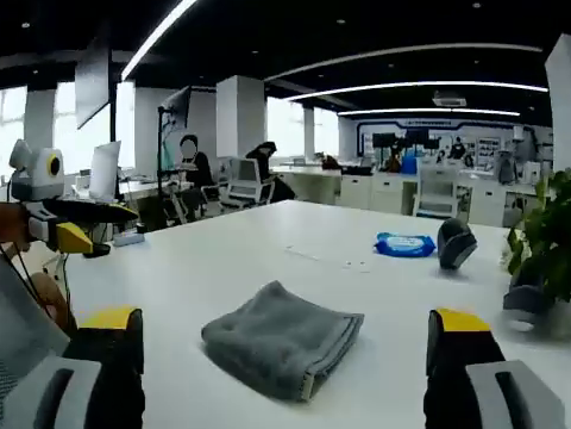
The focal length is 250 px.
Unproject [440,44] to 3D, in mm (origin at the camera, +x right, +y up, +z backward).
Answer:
(2423, 2546, -2645)

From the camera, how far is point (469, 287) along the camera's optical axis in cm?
43.4

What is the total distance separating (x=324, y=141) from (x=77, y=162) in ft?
17.36

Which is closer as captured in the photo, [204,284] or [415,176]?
[204,284]

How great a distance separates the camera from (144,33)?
240.7 centimetres

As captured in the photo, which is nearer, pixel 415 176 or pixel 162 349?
pixel 162 349

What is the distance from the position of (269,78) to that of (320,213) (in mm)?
4537

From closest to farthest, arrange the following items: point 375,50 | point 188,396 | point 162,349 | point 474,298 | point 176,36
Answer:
point 188,396 → point 162,349 → point 474,298 → point 176,36 → point 375,50

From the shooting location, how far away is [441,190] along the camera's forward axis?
7.748 feet

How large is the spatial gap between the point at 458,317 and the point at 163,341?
39.3 centimetres

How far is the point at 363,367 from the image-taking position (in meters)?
0.29

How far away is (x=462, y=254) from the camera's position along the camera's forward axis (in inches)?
18.81

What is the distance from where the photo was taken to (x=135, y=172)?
3.98 meters

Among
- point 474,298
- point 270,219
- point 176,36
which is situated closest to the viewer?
point 474,298

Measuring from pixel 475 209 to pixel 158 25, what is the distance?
3.97m

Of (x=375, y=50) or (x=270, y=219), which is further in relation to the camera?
(x=375, y=50)

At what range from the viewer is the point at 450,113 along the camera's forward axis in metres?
5.11

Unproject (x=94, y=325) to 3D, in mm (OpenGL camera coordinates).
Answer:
(-73, -45, -69)

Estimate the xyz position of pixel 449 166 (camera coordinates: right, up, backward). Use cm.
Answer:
(184.2, 51.2, -235.9)

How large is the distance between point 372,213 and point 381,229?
0.791ft

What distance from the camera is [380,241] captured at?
0.69 m

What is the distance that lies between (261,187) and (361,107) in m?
4.34

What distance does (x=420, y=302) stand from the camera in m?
0.42
